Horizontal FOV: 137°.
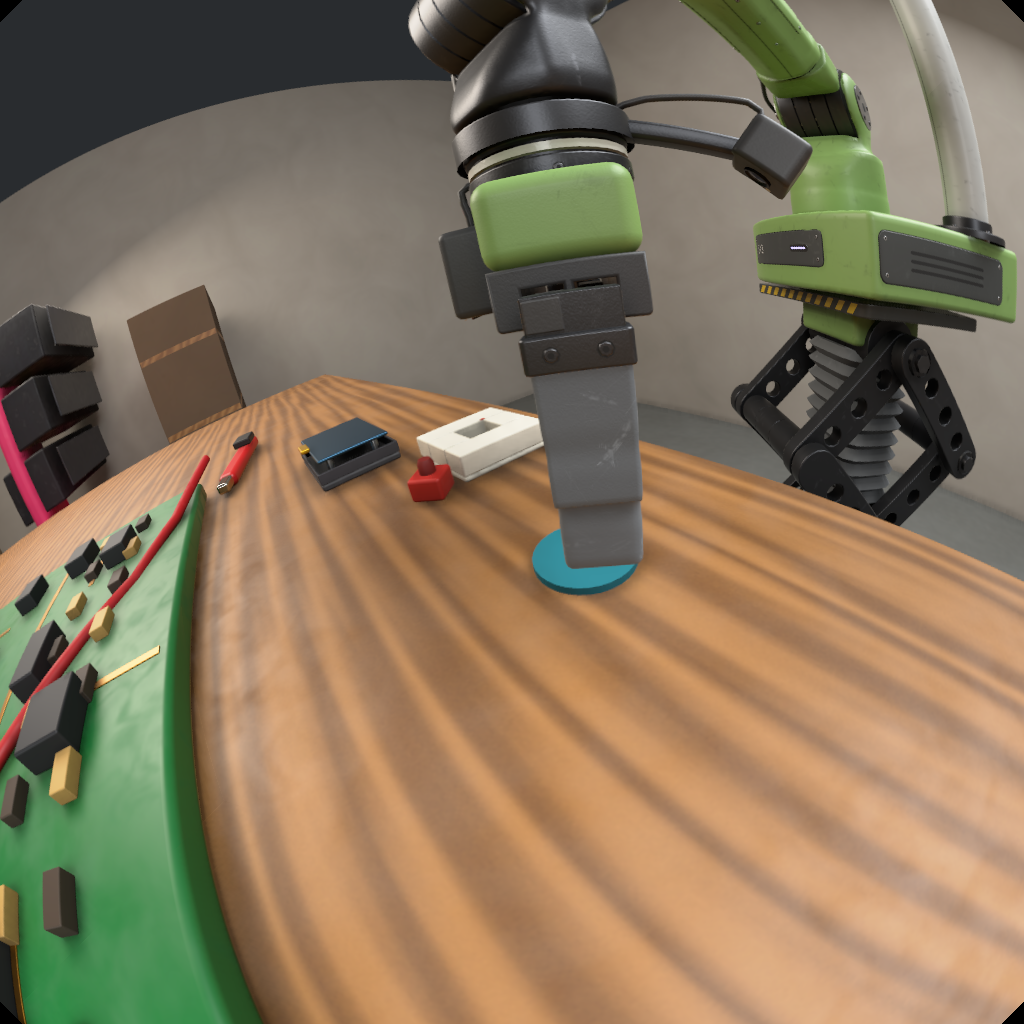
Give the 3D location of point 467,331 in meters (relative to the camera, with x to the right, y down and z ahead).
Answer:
(-0.309, -1.252, 2.773)

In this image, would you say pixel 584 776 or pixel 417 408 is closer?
pixel 584 776

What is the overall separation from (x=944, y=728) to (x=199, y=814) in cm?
31.1

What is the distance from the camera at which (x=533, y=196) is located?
0.099 m

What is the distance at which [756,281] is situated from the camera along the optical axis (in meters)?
1.628

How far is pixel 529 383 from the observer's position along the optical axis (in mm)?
3224

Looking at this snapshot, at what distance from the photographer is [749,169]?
0.101 meters

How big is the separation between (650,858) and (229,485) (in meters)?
0.569

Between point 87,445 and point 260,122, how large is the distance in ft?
6.711

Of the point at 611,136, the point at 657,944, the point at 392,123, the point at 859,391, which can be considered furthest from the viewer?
the point at 392,123

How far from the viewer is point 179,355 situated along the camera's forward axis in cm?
119.0

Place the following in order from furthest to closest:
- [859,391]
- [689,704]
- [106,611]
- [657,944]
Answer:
[859,391]
[106,611]
[689,704]
[657,944]

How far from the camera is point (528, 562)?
245mm

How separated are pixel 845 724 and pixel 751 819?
0.055 meters

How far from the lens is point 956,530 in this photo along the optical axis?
1011mm

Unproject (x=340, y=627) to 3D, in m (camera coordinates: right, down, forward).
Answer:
(-0.097, 0.066, 0.223)

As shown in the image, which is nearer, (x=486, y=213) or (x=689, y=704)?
(x=486, y=213)

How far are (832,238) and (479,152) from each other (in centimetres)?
34.8

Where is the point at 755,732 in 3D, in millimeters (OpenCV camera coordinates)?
(91, 82, 126)

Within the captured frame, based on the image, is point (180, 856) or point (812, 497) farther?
point (812, 497)

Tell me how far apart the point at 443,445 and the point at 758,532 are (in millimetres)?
261

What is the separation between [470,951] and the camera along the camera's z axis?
0.079m

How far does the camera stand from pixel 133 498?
630 mm
